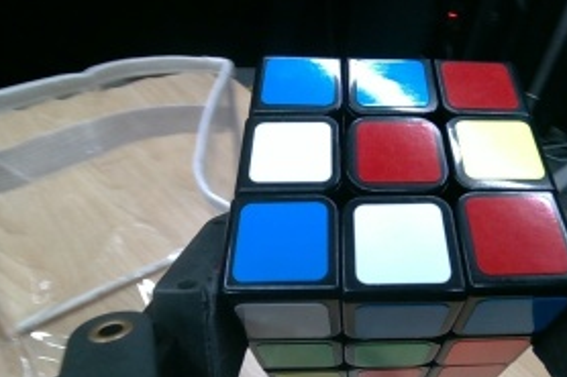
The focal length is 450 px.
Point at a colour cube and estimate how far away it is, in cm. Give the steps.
Location: (402, 270)
Endpoints: (231, 223), (563, 223)
Size in the image = 563 - 231 = 332 px
Real size ≈ 5.5 cm
Distance = focal length × real size / size in the image = 450 × 5.5 / 332 = 7.5 cm
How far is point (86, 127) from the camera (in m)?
0.285
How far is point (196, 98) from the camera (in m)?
0.629
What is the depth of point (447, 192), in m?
0.080
